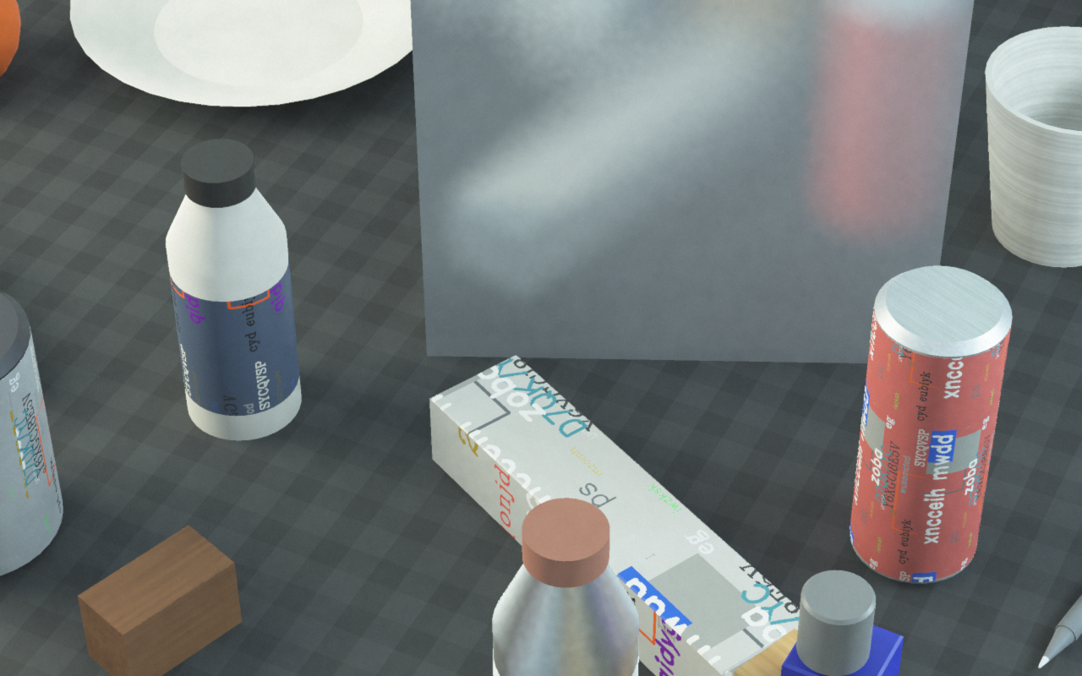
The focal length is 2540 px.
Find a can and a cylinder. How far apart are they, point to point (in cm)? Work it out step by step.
Can: pixel (928, 422), depth: about 98.7 cm
Cylinder: pixel (835, 623), depth: about 85.1 cm
Gap across the image: about 8.1 cm
Depth gap = 98.7 - 85.1 = 13.6 cm
Distance = sqrt(gap across the image^2 + depth gap^2) = sqrt(8.1^2 + 13.6^2) = 15.8 cm
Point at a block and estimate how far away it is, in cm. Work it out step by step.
Location: (161, 607)
Edges: (89, 655), (233, 562)
Apparent size = sqrt((233 - 89)^2 + (655 - 562)^2) = 171 px
Physical size: about 7.0 cm
Distance = focal length * physical size / apparent size = 2540 * 7.0 / 171 = 104.0 cm
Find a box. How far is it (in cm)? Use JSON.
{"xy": [652, 533], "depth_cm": 102.2}
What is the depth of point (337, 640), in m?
1.031
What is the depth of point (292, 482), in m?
1.099
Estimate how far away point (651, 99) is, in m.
1.060
